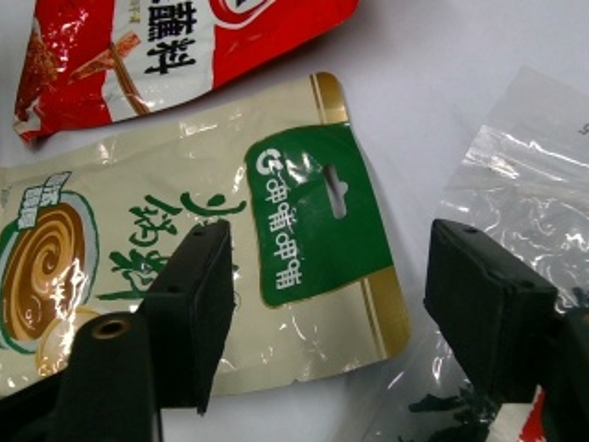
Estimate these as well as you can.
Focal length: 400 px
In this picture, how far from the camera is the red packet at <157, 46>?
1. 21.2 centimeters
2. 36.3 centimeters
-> 1. 21.2 centimeters
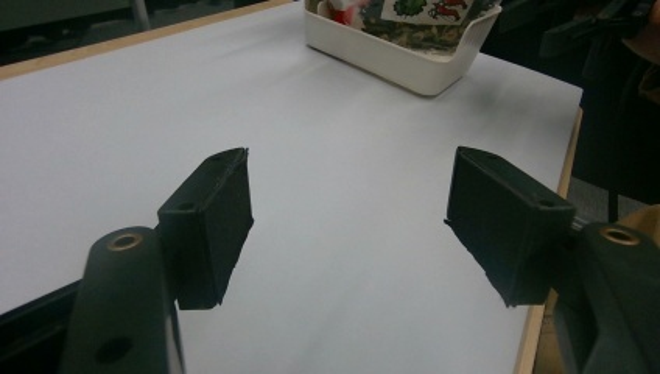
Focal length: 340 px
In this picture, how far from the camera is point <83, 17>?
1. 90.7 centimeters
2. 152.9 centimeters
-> 2. 152.9 centimeters
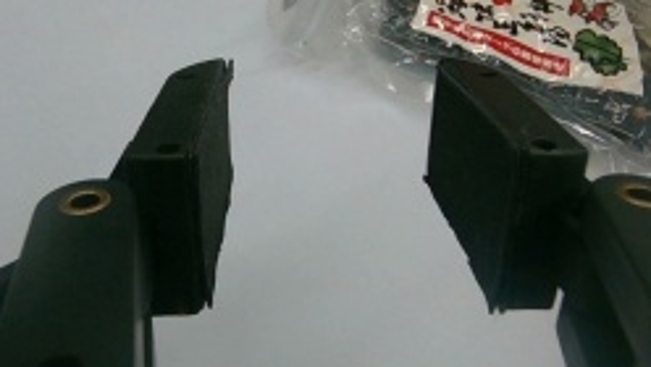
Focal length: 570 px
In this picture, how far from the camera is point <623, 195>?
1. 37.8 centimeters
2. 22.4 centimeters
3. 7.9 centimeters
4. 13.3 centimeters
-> 3. 7.9 centimeters
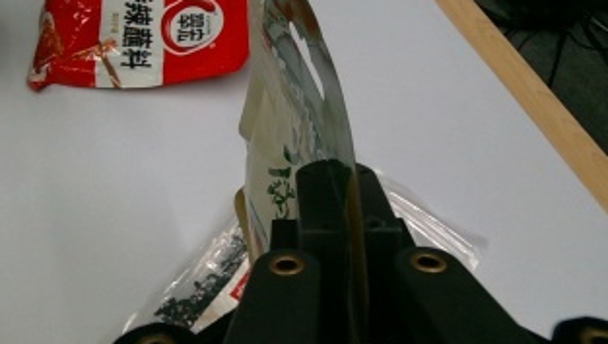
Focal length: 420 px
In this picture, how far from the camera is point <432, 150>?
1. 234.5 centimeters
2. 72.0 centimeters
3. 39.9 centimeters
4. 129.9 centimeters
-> 3. 39.9 centimeters
